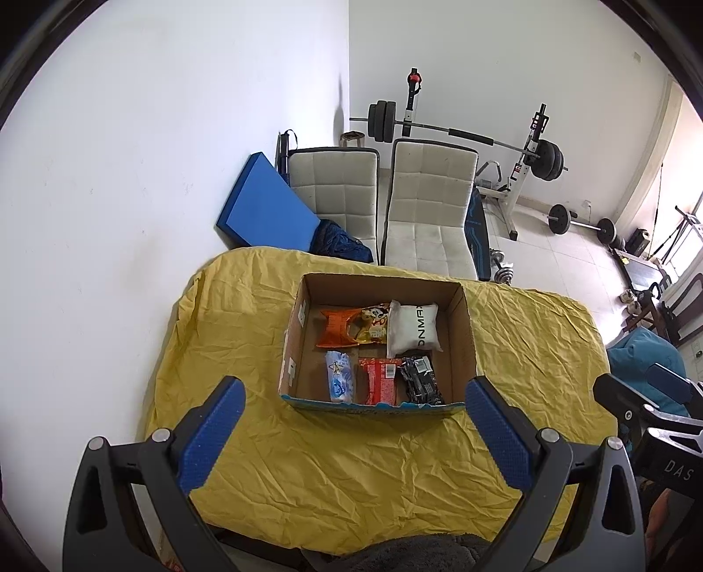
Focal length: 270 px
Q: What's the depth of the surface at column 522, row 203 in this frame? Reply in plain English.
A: It's 211.5 centimetres away.
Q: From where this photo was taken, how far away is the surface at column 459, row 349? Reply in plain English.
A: Approximately 50.1 centimetres.
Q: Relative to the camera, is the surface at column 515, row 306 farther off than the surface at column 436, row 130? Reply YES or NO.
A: NO
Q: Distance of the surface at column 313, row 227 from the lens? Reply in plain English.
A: Roughly 103.8 centimetres.
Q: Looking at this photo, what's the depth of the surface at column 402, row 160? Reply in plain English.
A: 102.9 centimetres from the camera.
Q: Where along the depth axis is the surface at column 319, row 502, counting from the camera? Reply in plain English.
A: Looks like 38.4 centimetres.
